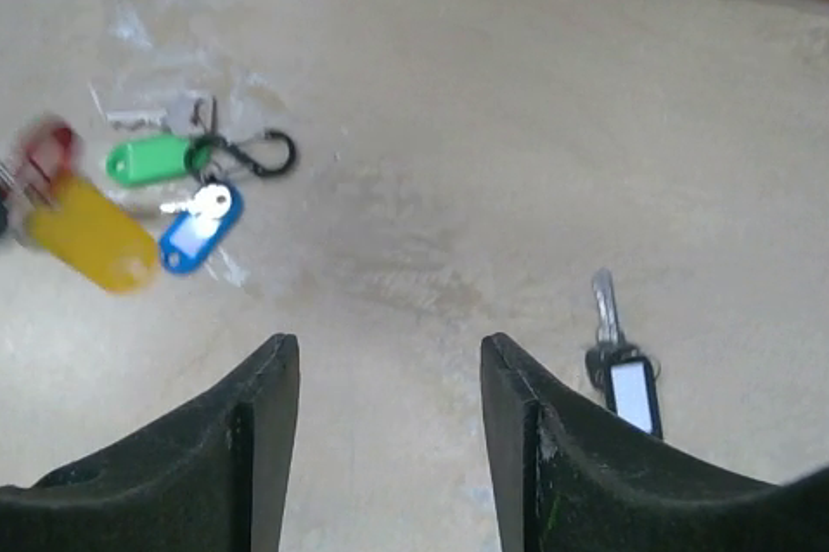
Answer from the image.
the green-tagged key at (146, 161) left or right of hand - Left
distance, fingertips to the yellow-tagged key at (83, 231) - 85 mm
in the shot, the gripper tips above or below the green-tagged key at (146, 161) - Below
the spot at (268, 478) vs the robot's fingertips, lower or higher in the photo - Lower
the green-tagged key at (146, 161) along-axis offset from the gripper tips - 160 mm
